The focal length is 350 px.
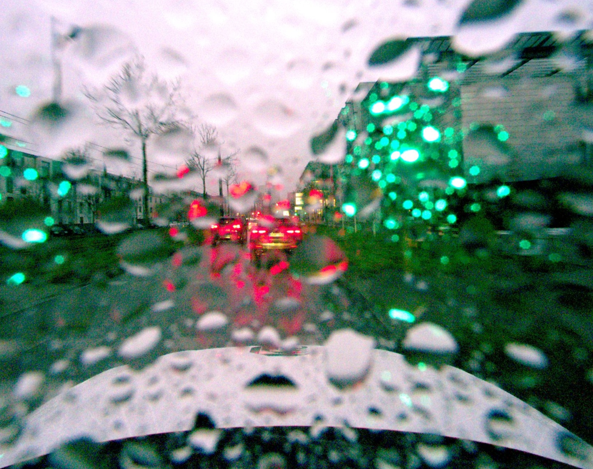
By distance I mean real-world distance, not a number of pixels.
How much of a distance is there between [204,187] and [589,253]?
79.5 feet

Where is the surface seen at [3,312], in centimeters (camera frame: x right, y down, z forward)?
(-494, 129, 569)

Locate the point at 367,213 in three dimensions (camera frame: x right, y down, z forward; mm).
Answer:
(11280, -3521, 58245)

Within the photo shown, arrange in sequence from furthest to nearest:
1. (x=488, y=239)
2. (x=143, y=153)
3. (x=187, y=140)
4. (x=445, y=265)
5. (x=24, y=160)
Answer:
(x=24, y=160)
(x=187, y=140)
(x=143, y=153)
(x=488, y=239)
(x=445, y=265)

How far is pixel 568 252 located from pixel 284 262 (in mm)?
8814

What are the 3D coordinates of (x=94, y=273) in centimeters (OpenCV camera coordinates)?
(-540, 100, 910)

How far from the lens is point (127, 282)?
820 centimetres

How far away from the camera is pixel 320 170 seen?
1911 inches

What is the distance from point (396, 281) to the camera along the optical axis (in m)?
8.10

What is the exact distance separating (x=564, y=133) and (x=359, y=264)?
35.9 meters

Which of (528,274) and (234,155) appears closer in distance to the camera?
(528,274)

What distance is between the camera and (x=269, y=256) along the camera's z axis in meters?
11.7

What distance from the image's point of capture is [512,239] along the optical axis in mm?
8631

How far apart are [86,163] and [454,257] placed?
29.4 metres

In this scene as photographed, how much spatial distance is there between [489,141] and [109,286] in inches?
1473

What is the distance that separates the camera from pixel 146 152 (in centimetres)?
1549

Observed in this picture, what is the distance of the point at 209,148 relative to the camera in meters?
29.1

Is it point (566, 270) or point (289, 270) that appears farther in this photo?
point (289, 270)

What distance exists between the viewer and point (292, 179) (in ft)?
160

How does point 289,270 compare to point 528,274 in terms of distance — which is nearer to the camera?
point 528,274

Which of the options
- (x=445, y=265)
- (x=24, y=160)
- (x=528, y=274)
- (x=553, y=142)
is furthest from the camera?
(x=24, y=160)

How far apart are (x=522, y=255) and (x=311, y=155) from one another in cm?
3994

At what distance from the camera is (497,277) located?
26.8 ft
